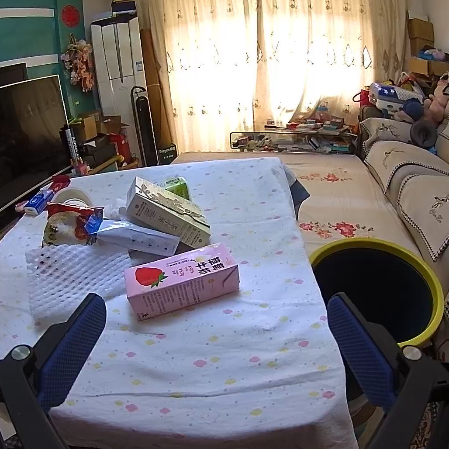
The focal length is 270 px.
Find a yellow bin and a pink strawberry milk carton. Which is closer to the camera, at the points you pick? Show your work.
Yellow bin: pixel (394, 289), depth ≈ 39.5 cm
Pink strawberry milk carton: pixel (197, 275), depth ≈ 27.7 cm
Comparison: 27.7 < 39.5
Closer to the camera: pink strawberry milk carton
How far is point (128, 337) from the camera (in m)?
0.254
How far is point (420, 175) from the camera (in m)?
1.138
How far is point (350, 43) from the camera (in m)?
2.079
